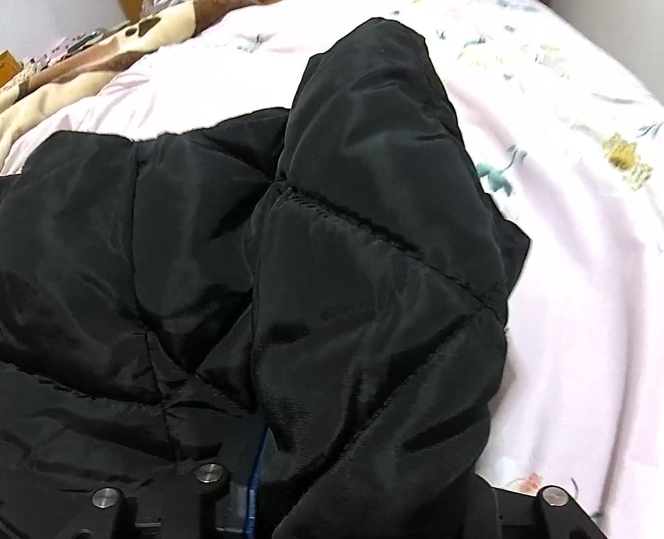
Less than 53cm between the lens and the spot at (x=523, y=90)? yep
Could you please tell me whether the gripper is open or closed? The gripper appears to be open, with its parts apart at the bottom edge.
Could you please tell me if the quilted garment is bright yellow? No, the quilted garment is black.
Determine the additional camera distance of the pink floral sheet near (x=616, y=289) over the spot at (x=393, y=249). 6.5cm
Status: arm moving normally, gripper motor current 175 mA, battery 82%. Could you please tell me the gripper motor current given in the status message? 175 mA
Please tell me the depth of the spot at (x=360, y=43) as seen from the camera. 12.9cm
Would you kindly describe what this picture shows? A black quilted garment lies on a pale pink floral sheet, with a brown and cream blanket behind it and dark gripper parts along the bottom edge.
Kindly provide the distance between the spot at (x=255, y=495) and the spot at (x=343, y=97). 11.9cm
